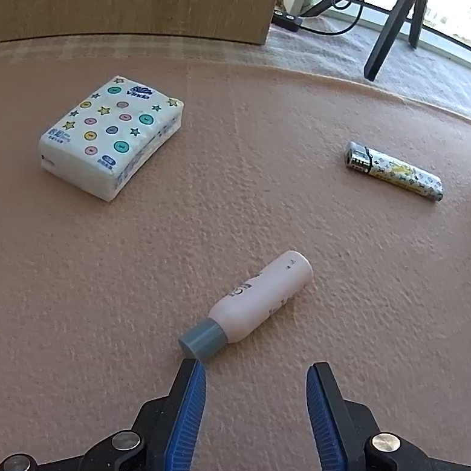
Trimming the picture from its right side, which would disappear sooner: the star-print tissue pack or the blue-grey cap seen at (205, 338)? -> the blue-grey cap
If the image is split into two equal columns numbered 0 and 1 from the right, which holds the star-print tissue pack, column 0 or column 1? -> column 1
